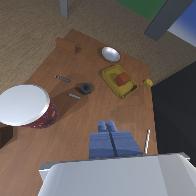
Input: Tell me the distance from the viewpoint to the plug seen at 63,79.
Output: 27.6 centimeters
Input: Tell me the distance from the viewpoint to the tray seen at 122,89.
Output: 34.5 centimeters
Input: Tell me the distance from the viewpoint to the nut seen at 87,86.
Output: 29.1 centimeters
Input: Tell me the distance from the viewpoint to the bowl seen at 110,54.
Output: 41.9 centimeters
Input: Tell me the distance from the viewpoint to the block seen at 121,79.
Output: 31.2 centimeters
